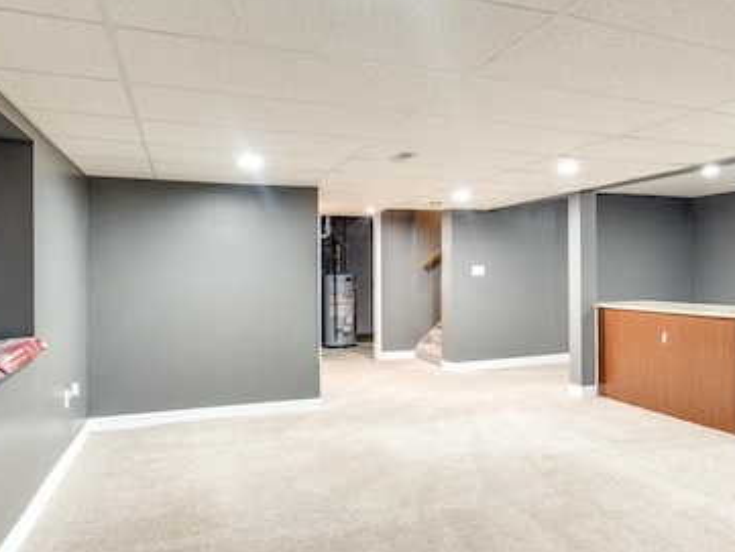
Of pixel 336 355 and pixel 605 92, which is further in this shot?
pixel 336 355

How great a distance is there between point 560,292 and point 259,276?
4449 mm

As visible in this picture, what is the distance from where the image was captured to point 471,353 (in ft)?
26.5

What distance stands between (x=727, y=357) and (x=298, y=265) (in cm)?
384

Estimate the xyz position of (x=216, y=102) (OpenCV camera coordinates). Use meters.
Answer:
(-0.69, -0.82, 3.05)

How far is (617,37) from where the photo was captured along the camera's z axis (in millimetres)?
2030

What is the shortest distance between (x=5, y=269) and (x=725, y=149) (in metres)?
4.38

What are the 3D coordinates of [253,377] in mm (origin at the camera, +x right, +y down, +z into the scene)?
(-1004, 935, 5909)

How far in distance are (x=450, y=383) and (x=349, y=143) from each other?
3.96 m

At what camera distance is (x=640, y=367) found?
18.2 ft

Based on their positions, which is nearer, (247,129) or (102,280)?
(247,129)

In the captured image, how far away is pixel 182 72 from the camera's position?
2.60 meters

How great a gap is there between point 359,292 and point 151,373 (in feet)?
22.3

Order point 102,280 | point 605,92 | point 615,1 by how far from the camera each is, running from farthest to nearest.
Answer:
point 102,280, point 605,92, point 615,1

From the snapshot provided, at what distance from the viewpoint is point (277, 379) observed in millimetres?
5972

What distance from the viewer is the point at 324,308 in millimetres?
10971

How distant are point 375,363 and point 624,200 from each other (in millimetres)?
4101

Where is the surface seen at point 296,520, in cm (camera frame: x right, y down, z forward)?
(-35, 127, 332)

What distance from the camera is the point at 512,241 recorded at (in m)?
8.23

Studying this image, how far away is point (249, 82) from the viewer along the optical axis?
270cm

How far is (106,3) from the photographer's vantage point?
6.48 feet

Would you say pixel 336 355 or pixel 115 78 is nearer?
pixel 115 78

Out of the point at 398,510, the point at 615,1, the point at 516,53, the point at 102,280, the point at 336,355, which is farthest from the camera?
the point at 336,355
